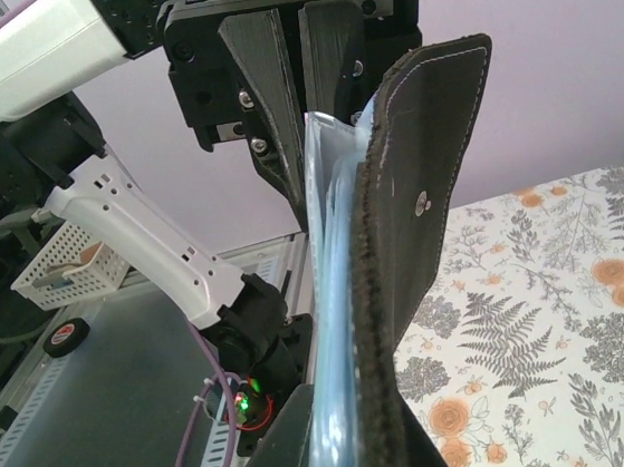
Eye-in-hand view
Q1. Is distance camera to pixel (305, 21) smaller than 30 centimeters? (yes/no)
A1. Yes.

